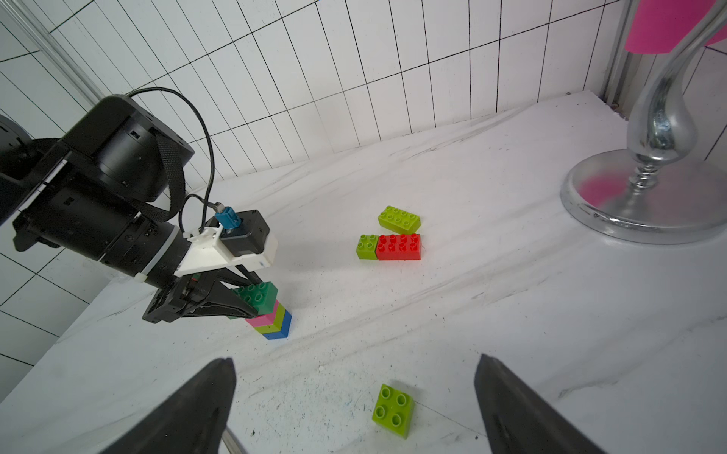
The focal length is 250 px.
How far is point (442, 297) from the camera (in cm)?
32.4
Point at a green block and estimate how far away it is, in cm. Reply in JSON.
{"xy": [275, 322], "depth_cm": 33.9}
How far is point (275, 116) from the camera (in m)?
0.661
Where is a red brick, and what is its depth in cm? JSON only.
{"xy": [399, 247], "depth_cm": 37.1}
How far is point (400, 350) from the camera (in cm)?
29.7
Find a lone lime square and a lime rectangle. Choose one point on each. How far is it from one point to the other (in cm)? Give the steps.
Lone lime square: at (393, 410), depth ~ 24.5 cm
Lime rectangle: at (399, 218), depth ~ 41.5 cm
Gap across the image ~ 18.1 cm
Depth gap = 41.5 - 24.5 = 17.0 cm
Distance = sqrt(gap across the image**2 + depth gap**2) = sqrt(18.1**2 + 17.0**2) = 24.8 cm
